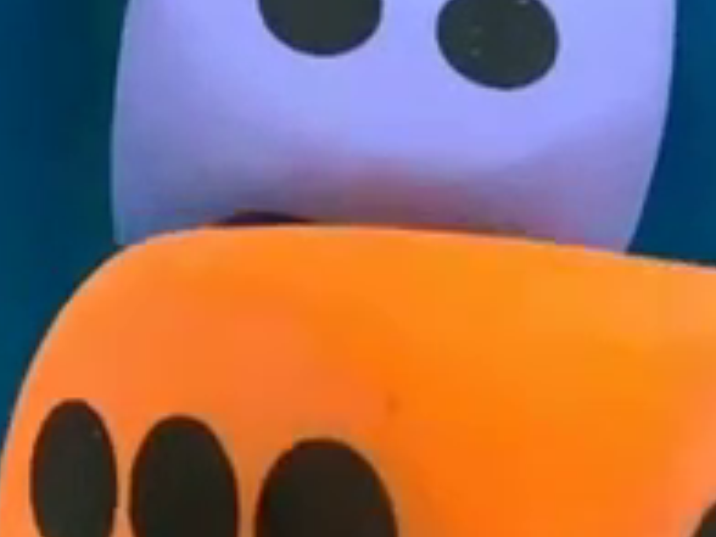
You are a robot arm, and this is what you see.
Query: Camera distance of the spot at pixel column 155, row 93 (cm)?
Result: 16.4 cm.
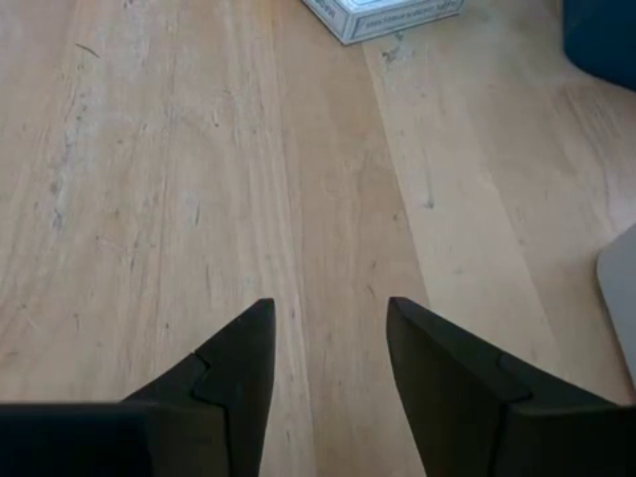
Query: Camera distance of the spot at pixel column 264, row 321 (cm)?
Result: 8.9 cm.
